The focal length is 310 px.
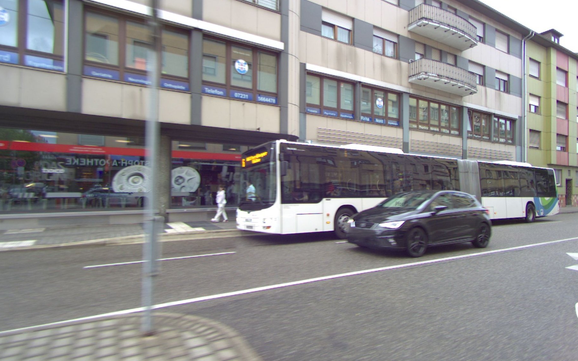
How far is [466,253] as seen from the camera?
7.33 meters

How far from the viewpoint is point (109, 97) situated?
384 inches

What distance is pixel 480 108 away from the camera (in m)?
22.8

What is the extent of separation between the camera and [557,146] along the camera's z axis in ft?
97.5

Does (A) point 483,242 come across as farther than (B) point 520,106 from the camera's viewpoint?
No

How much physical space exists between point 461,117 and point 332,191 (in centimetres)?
1633

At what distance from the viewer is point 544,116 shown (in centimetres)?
2810

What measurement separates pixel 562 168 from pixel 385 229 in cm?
3326

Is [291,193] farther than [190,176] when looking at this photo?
No

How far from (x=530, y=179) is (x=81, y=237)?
65.3 feet

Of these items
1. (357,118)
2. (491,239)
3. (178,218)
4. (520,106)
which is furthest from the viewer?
(520,106)

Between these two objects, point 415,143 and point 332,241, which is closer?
point 332,241

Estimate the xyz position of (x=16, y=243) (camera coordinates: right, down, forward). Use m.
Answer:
(-7.39, 1.63, 8.47)

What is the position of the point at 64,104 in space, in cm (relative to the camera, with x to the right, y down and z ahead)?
(-658, -213, 914)

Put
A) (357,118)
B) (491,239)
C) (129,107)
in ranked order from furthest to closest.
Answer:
(357,118)
(129,107)
(491,239)

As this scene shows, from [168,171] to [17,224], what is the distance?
15.5 feet

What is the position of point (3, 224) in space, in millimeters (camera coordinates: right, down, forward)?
(-8646, 1267, 9430)

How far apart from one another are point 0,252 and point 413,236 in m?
9.76

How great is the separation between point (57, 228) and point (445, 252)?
11.5 m

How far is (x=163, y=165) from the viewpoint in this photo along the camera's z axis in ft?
38.2

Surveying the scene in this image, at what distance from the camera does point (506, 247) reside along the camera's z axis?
801cm

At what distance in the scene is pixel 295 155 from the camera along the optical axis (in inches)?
341

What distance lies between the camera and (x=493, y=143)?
2379 cm
